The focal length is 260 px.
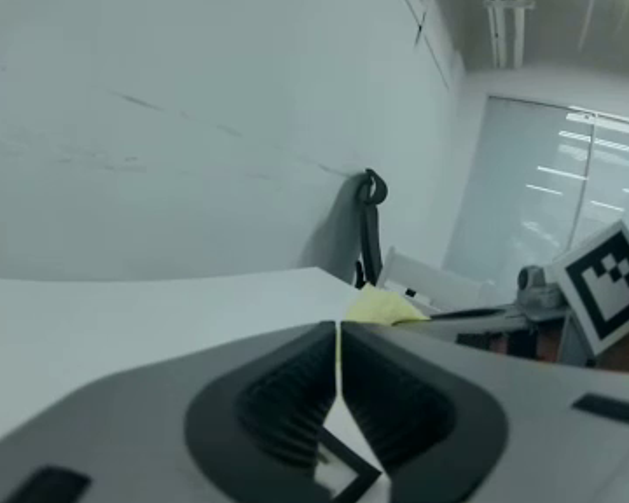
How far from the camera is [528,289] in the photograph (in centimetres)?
17.6

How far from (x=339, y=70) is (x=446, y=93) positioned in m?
1.437

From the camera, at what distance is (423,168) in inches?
71.24

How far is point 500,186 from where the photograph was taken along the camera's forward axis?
1978 millimetres

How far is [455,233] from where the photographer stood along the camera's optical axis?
7.415ft

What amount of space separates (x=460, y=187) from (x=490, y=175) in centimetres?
30.2

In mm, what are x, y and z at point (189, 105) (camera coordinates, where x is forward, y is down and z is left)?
(563, -347, 321)

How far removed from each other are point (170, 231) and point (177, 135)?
9.88 inches

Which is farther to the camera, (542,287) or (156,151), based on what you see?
(156,151)

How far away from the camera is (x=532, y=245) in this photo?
188.5 centimetres

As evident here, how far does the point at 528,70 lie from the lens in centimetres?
162.3

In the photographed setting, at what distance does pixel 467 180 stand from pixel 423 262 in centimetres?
180.4

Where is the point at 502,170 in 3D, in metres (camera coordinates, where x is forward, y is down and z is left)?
(1.950, -0.676, -1.697)

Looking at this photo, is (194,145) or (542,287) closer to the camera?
(542,287)

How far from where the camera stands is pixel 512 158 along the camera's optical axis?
188.1cm

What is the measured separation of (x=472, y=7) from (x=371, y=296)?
121.96 inches

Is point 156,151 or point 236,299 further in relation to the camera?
point 156,151

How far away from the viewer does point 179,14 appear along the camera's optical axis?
42.9 cm

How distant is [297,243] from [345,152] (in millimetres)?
441

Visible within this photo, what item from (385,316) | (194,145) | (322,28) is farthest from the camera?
(322,28)

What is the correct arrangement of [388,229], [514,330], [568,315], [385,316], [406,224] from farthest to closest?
[406,224]
[388,229]
[385,316]
[514,330]
[568,315]

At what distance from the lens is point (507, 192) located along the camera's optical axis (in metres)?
1.953

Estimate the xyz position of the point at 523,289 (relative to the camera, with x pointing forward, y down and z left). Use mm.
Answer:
(184, 39, -171)
